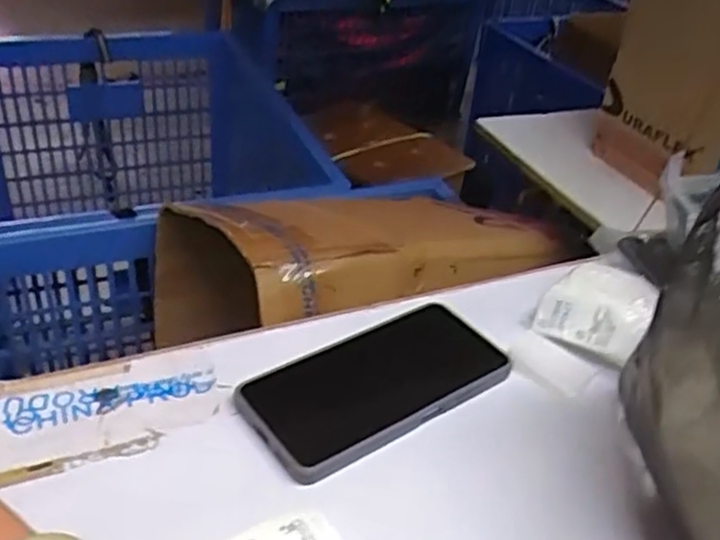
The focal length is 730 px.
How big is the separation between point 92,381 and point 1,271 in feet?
2.35

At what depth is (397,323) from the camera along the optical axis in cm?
49.2

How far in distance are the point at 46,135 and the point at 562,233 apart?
128.1 centimetres

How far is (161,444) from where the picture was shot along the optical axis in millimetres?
406

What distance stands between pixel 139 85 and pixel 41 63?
227mm

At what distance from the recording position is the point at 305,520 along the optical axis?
1.202 ft

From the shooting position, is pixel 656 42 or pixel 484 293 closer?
pixel 484 293

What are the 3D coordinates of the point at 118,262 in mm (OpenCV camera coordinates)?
(-356, -11, 1079)

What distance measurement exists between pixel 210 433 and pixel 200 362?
5.8 centimetres

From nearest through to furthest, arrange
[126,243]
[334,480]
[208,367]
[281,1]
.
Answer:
1. [334,480]
2. [208,367]
3. [126,243]
4. [281,1]

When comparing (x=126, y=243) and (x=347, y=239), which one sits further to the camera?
(x=126, y=243)

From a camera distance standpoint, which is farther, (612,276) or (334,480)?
(612,276)

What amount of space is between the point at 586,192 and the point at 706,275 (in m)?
0.63

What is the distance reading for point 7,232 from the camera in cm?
100.5

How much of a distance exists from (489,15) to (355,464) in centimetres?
212.4

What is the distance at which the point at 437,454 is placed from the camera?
41.8 cm

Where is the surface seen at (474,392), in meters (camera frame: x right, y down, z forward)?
(0.071, 0.075, 0.451)

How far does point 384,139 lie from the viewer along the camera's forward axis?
4.657 feet

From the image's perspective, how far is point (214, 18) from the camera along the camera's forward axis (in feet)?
6.92

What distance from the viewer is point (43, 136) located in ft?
5.55

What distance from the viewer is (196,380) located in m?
0.44

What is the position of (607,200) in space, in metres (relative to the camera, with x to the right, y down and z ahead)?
(0.302, -0.085, 0.892)

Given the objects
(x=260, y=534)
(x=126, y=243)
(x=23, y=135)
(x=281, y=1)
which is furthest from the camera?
(x=281, y=1)
